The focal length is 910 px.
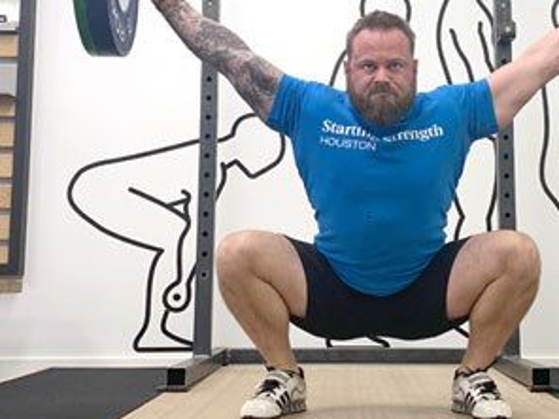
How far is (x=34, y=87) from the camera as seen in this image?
12.7 ft

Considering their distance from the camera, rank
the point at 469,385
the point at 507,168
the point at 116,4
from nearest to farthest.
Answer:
the point at 469,385 → the point at 116,4 → the point at 507,168

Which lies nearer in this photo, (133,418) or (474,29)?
(133,418)

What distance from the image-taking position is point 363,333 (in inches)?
81.9

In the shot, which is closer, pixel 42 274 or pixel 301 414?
pixel 301 414

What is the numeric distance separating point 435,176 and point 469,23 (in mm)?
1959

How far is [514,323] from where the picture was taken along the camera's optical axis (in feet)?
6.51

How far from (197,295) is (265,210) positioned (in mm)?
880

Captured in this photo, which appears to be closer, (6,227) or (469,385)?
(469,385)

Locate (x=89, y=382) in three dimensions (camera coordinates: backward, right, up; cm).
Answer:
(-269, -53, -49)

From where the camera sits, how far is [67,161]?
383 cm

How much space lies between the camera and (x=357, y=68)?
194cm

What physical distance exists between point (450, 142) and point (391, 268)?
31cm

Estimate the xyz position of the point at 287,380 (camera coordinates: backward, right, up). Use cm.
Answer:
(-199, 2, -37)

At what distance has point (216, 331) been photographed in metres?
3.78

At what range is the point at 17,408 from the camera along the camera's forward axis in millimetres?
2147

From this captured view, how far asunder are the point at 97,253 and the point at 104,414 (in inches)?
70.2

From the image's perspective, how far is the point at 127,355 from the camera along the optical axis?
3769 millimetres

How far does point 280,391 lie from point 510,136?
1.29 m

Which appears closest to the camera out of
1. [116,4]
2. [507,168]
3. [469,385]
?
[469,385]

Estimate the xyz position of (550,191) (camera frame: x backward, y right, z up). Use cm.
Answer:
(-366, 112, 7)

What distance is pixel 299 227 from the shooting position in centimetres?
374

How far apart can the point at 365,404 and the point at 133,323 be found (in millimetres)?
1803
